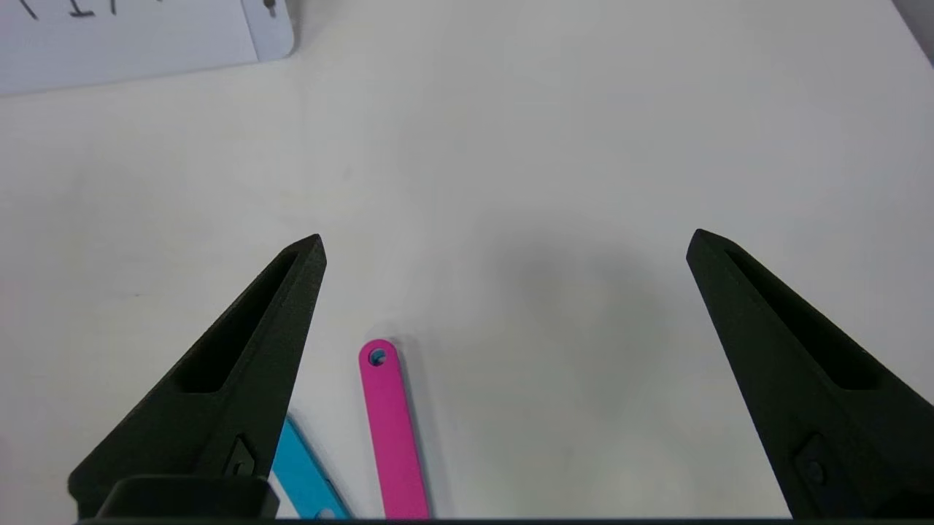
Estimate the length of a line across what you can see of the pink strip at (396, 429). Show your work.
Actual span ≈ 2.0 cm
Edge pixels: (372, 434), (412, 427)
Span in the image = √((412 − 372)² + (434 − 427)²) = 41 px
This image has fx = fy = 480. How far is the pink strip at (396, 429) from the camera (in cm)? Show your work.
Depth = focal length × actual span / span in the image = 480 × 2.0 / 41 = 23.4 cm
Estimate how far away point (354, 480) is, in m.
0.235
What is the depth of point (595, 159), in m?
0.297
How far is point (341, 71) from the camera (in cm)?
33.2
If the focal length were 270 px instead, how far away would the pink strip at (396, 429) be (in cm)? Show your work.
Depth = focal length × actual span / span in the image = 270 × 2.0 / 41 = 13.2 cm
